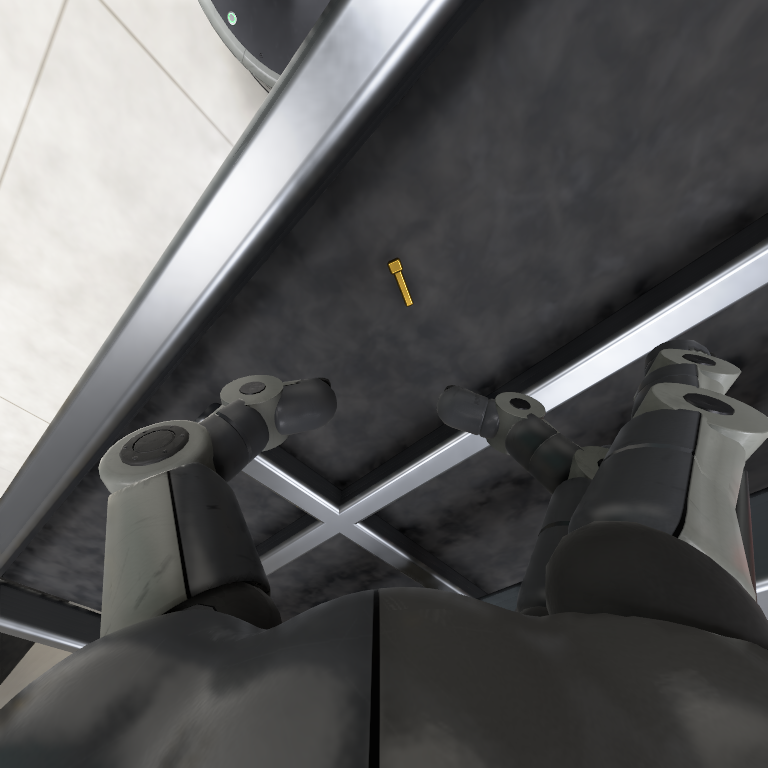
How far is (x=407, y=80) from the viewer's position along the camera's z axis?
0.217 m

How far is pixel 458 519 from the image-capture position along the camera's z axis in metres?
0.545

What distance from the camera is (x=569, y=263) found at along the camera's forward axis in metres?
0.320

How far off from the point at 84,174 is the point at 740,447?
169.4 centimetres

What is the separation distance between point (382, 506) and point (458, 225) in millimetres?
396

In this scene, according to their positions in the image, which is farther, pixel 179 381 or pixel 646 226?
pixel 179 381

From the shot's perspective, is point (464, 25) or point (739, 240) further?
point (739, 240)

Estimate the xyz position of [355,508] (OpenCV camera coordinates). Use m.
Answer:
(-0.045, 0.196, 0.454)

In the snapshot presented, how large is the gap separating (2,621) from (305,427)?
1064mm

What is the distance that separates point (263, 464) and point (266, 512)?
0.614 ft

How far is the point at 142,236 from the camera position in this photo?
3.720 ft

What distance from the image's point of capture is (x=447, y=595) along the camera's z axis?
0.036 metres

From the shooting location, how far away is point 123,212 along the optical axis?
3.588ft

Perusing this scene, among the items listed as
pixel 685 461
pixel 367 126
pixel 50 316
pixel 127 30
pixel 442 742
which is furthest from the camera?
pixel 50 316

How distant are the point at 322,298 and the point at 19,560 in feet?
2.987

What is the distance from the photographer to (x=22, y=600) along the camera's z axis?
0.662 metres

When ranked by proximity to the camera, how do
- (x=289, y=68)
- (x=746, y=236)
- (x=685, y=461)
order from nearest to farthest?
1. (x=685, y=461)
2. (x=289, y=68)
3. (x=746, y=236)

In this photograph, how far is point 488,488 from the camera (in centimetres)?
50.2

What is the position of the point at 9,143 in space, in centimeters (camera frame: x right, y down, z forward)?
(-129.1, -82.9, 99.4)

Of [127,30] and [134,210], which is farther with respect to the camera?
[134,210]

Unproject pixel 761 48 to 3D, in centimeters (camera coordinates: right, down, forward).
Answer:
(31.1, -27.6, 23.7)

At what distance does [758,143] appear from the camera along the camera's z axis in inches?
10.54

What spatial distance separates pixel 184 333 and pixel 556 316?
41.8 centimetres
